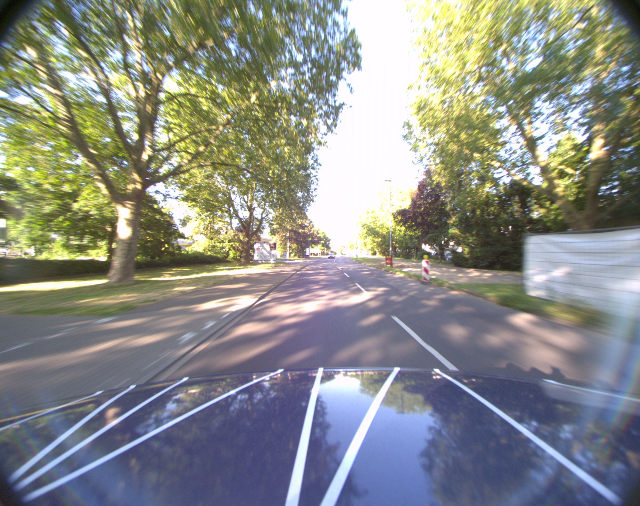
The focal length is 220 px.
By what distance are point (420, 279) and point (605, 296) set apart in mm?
7056

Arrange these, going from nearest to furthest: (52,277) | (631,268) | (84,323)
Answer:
1. (631,268)
2. (84,323)
3. (52,277)

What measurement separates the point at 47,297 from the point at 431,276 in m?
15.9

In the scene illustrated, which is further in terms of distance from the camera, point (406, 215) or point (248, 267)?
point (406, 215)

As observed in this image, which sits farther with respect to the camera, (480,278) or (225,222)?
(225,222)

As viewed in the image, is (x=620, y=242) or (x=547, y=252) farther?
(x=547, y=252)

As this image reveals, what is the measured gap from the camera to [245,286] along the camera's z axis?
10818 millimetres

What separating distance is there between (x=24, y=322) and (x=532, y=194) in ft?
98.8

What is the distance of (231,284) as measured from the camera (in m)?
11.6

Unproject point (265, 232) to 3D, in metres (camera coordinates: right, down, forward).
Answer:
(-8.85, -3.56, 35.34)

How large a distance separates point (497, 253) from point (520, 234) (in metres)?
2.06

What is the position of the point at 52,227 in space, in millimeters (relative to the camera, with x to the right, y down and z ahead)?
(-20485, -2146, 17115)

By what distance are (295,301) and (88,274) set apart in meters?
16.4

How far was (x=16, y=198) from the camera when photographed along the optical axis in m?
13.8

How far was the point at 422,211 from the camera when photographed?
35.0m

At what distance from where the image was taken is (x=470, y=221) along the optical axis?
2213cm

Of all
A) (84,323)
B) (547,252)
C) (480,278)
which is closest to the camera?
(84,323)

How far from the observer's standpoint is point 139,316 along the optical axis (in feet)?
19.4

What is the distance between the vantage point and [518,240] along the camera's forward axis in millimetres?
17363

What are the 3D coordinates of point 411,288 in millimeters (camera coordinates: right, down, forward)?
(3653, 1321, 9126)

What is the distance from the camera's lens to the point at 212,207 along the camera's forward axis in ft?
72.2

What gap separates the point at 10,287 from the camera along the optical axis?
10704 mm

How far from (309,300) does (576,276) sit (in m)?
7.02
